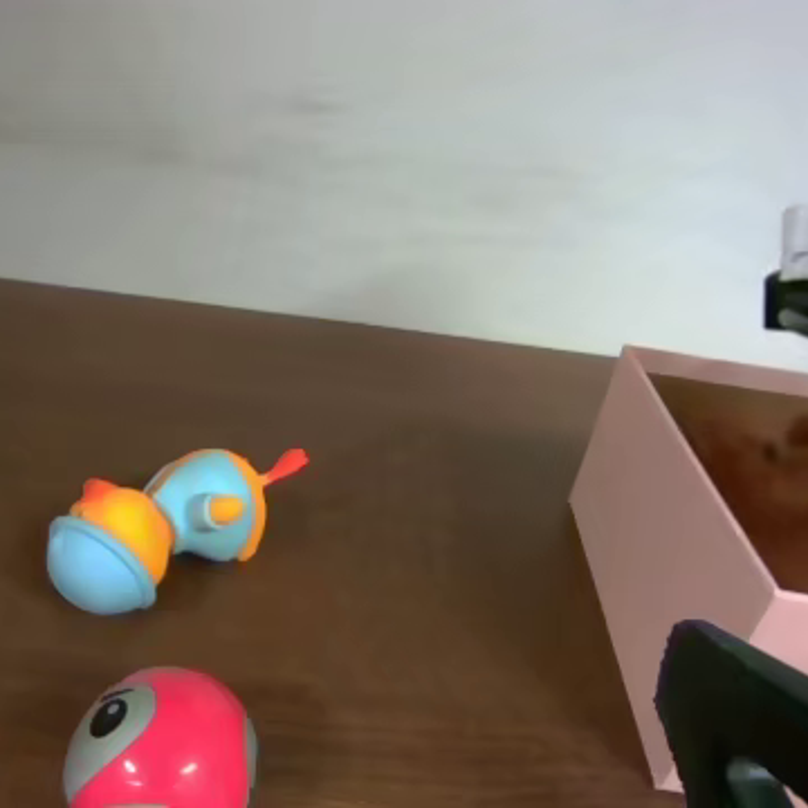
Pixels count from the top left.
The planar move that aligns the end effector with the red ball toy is 4.6 centimetres left and 11.0 centimetres down.
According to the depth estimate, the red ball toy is 21.2 centimetres from the camera.
